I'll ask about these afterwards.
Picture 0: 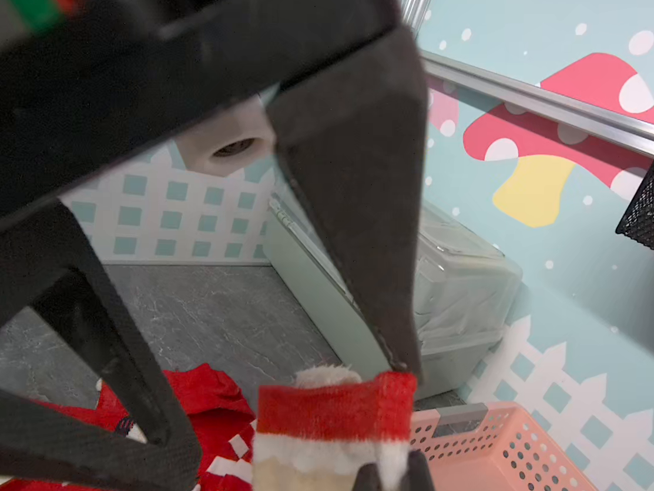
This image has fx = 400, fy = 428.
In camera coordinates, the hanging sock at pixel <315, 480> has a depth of 0.114 meters.
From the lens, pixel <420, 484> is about 0.083 meters away.
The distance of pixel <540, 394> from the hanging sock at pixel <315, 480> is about 0.550 meters.
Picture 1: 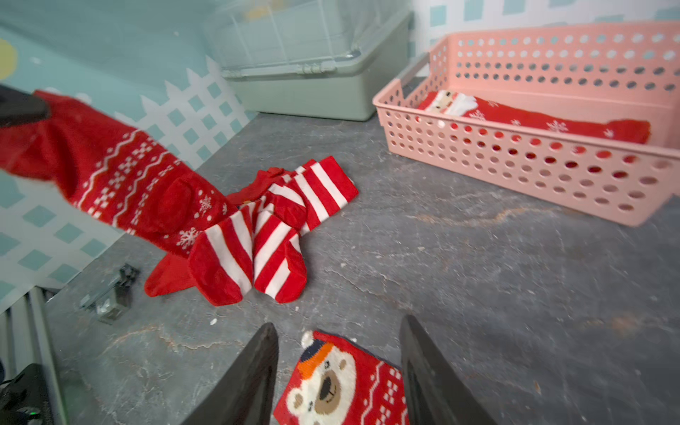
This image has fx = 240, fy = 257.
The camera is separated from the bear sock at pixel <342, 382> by 0.199 meters.
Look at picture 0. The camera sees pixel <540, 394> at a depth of 0.537 meters.
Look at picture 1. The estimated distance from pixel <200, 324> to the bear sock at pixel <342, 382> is 0.192 meters.
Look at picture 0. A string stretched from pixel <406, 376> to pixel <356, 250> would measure 0.047 meters.
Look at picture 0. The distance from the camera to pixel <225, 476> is 0.358 meters.
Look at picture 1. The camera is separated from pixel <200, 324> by 0.289 meters.
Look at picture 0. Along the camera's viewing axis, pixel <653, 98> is 0.456 meters out.
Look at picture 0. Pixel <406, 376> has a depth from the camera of 0.101 meters.
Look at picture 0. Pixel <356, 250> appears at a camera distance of 0.071 meters.
